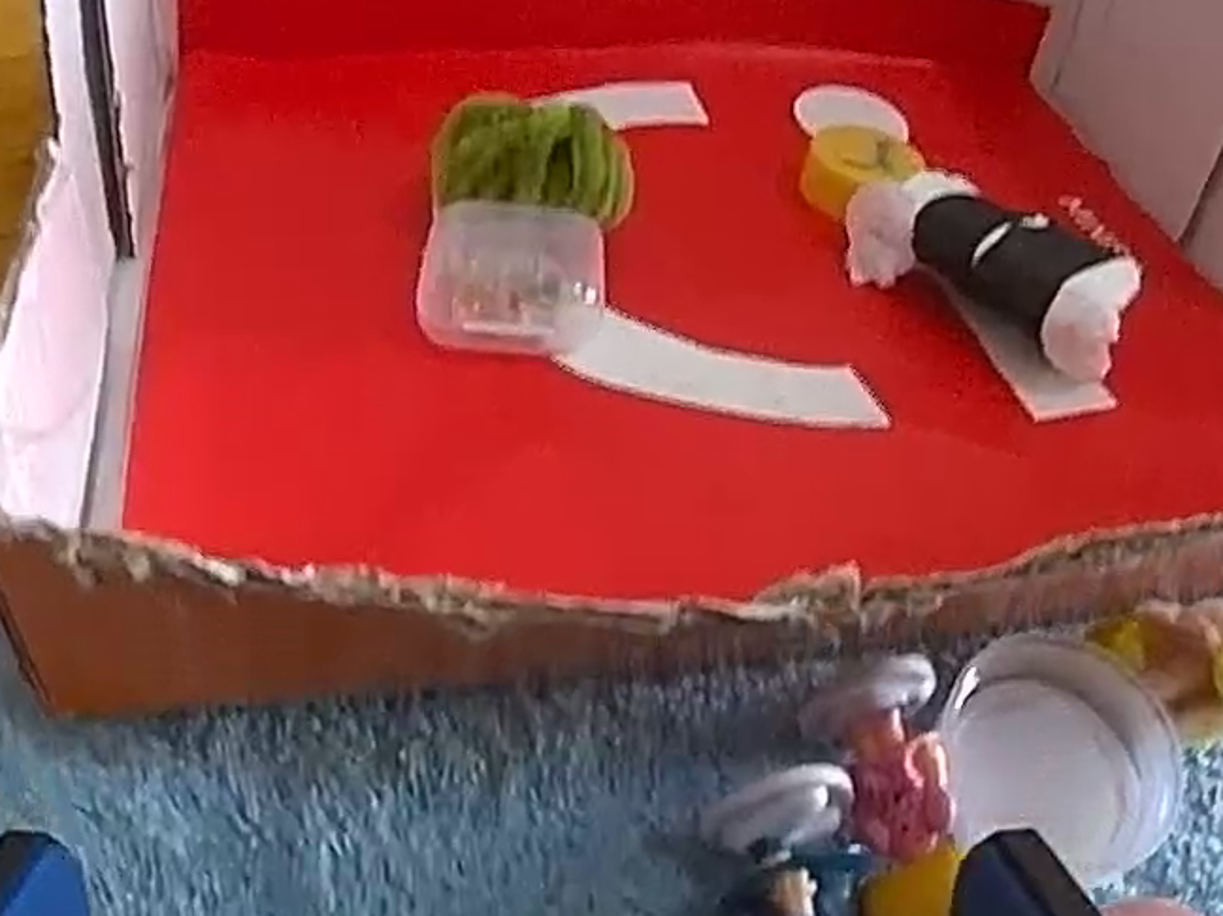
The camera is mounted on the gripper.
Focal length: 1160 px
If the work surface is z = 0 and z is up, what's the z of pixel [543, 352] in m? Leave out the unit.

0.000

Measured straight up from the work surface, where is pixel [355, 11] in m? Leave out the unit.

0.017

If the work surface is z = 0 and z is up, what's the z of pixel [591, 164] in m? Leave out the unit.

0.022

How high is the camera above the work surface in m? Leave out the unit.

0.134

